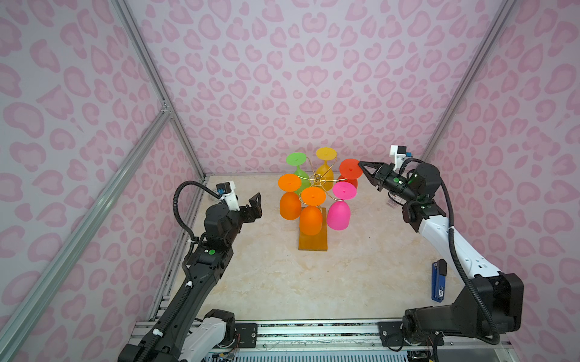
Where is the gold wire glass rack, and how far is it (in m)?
(306, 242), 0.947 m
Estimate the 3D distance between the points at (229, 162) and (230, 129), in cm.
21.2
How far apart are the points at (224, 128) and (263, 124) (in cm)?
18.6
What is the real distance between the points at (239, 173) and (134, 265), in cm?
64.9
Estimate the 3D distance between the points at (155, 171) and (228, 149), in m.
0.351
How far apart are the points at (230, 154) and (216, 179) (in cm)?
16.2
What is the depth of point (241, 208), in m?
0.664
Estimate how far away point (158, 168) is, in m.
0.914
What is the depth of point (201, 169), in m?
1.226
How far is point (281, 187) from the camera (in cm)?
71.8
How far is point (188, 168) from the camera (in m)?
1.148
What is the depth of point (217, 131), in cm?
106.1
